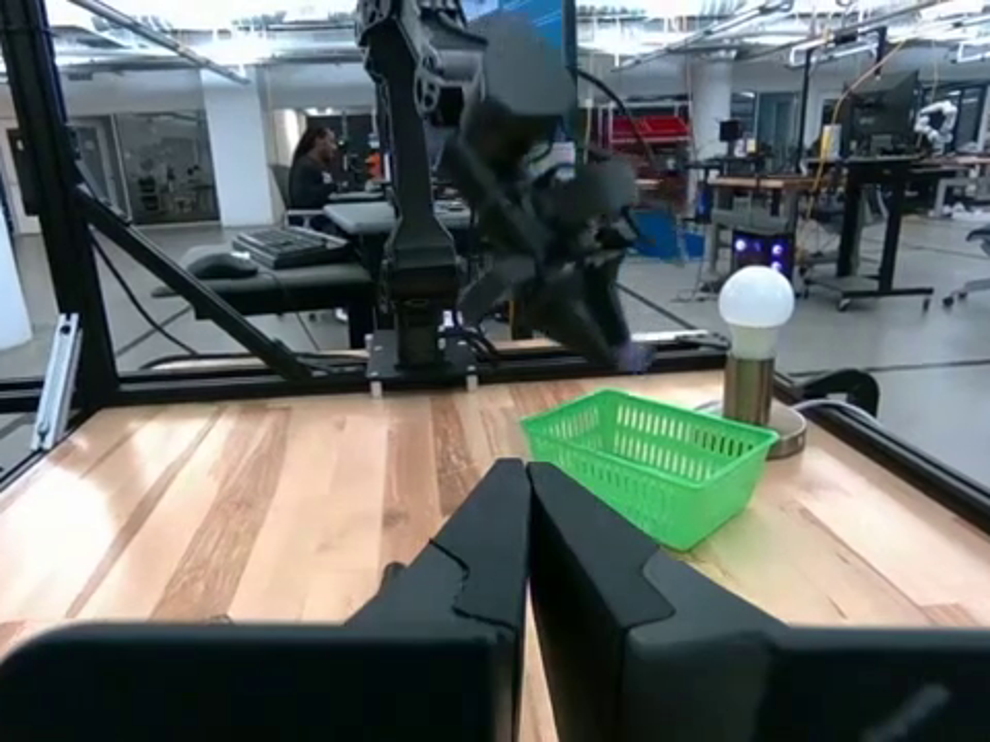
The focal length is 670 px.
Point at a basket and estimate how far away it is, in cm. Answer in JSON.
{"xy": [683, 491], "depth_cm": 40.4}
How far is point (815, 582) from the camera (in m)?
0.40
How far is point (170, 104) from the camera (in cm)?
430.9
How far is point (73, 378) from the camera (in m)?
0.67
